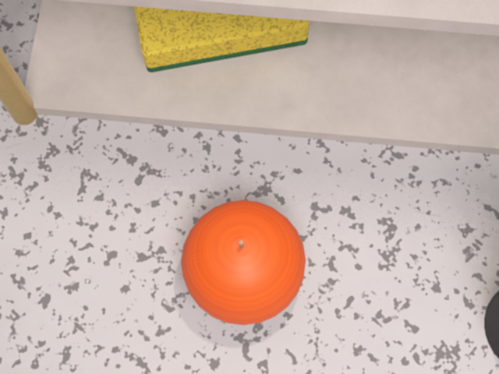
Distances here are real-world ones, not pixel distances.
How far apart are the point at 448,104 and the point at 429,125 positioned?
0.067 feet

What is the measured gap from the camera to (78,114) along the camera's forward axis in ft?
2.015

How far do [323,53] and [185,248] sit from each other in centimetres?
17.4

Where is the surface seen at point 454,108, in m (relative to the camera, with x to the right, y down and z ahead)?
(0.136, -0.052, 0.604)

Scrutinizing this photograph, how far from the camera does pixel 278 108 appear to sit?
60.7 cm

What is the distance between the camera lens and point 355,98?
608 mm

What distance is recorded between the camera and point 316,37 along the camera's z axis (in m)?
0.624

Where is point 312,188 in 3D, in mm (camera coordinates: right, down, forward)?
(41, 1, 600)

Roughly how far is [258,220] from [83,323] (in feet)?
0.449

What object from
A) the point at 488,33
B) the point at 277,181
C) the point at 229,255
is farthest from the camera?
the point at 277,181

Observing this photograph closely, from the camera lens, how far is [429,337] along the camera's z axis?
567 mm

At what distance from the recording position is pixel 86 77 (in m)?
0.618

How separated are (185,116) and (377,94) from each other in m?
0.129

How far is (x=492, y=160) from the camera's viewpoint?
1.981 feet

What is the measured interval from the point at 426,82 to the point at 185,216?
0.184 meters

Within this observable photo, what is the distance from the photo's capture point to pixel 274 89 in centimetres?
61.2

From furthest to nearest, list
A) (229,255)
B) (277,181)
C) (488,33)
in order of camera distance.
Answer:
(277,181), (229,255), (488,33)

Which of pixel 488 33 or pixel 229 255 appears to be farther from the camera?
pixel 229 255

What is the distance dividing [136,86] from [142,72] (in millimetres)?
10

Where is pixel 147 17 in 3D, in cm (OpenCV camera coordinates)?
(-6.7, -11.1, 60.0)

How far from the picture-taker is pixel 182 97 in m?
0.612

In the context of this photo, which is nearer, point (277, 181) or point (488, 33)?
point (488, 33)

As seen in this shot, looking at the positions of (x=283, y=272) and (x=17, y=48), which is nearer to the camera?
(x=283, y=272)
